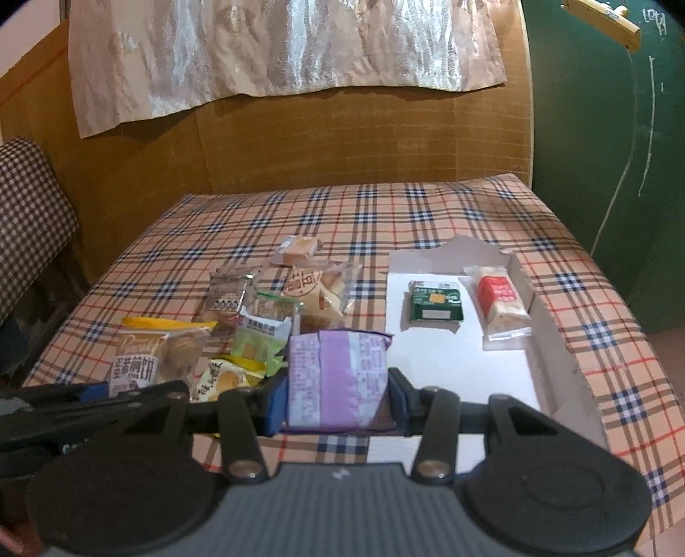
1. Counting pixel columns from the left edge, does the red-and-white pack @ column 501, row 302 come after the middle column?
Yes.
2. To stretch a string straight from the camera to one object, which needs the shorter string, the green pack @ column 435, row 302 or the purple snack pack @ column 338, row 377?
The purple snack pack.
